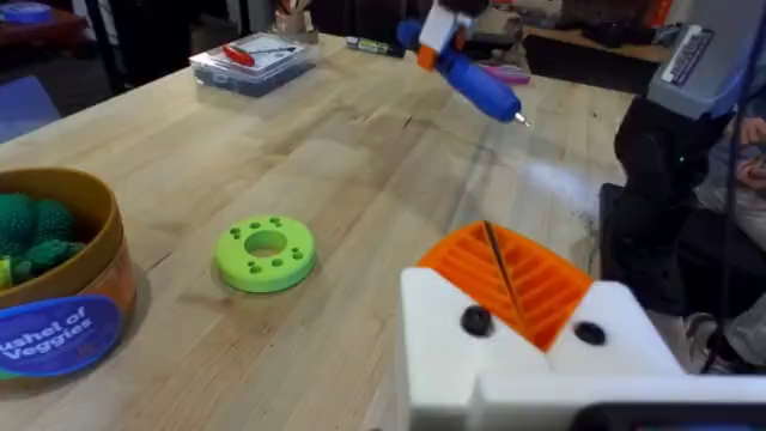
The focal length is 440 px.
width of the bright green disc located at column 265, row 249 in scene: 9 cm
